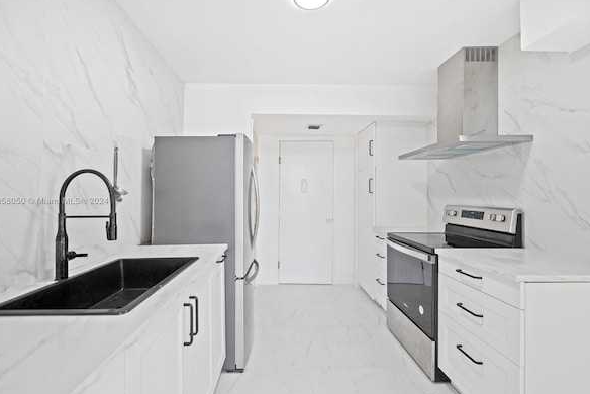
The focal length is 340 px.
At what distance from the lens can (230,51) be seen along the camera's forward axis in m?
2.69

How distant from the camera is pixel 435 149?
2.56 metres

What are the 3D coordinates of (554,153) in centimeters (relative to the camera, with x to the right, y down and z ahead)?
(155, -26, 199)

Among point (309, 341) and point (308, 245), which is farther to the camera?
point (308, 245)

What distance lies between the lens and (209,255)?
1.90 m

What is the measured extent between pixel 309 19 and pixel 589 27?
1496mm

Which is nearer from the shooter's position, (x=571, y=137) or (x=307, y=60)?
(x=571, y=137)

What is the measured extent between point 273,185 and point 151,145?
2360mm

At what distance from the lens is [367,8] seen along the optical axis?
2.09 metres

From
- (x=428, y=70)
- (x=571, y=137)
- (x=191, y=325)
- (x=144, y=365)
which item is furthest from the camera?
(x=428, y=70)

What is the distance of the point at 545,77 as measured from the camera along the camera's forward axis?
2.07 metres

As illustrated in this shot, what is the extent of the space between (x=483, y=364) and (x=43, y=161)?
2.24m

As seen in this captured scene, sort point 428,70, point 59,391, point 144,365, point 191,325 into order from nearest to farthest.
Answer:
point 59,391 → point 144,365 → point 191,325 → point 428,70

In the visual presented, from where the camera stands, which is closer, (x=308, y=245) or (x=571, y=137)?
(x=571, y=137)

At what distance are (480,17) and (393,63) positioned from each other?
2.67ft

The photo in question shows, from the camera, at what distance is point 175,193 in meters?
2.31

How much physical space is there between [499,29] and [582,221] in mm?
1383

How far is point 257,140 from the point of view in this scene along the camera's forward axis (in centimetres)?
475

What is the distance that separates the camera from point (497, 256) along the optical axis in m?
1.90

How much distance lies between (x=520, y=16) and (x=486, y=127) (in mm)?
785

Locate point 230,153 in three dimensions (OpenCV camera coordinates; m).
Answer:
(-0.44, -0.30, 2.32)

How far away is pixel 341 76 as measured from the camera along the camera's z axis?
3187 mm

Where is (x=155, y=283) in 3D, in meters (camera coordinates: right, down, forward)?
(-0.74, 0.46, 1.80)
